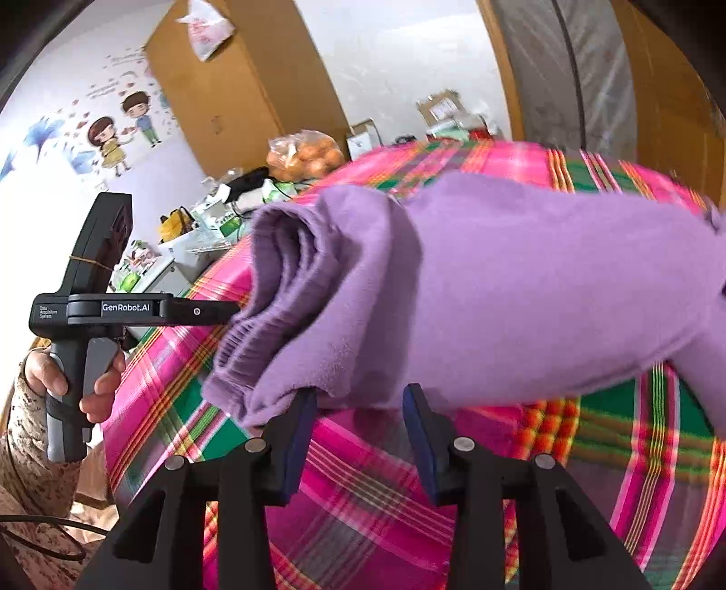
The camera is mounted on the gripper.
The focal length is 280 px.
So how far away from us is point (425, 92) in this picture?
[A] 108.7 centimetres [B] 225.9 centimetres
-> [A] 108.7 centimetres
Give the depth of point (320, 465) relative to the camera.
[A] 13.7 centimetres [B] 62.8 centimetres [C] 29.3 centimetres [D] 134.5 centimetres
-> [A] 13.7 centimetres
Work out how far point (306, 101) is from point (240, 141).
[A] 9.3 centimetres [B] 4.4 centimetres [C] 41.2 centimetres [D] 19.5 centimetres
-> [C] 41.2 centimetres
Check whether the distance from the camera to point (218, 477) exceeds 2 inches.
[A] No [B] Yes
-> [B] Yes
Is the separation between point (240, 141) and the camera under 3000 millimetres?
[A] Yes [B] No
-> [A] Yes
